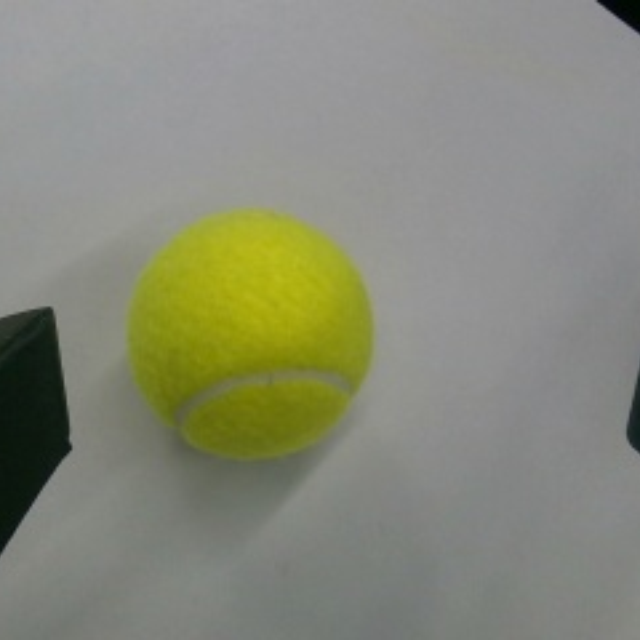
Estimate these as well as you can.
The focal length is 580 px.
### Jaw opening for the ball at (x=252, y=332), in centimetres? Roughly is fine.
6

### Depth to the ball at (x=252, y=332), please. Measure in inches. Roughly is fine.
5

